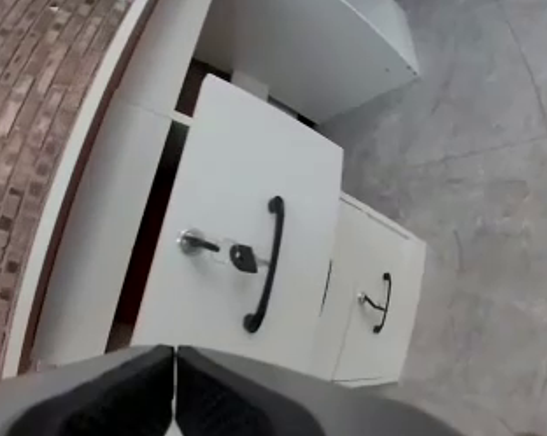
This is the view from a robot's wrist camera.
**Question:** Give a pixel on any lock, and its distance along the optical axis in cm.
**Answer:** (211, 247), 20.2 cm

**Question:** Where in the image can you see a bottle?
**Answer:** This photo doesn't show any bottle.

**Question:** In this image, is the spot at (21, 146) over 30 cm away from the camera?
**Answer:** yep

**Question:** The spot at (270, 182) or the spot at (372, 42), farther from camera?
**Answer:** The farther one is the spot at (372, 42).

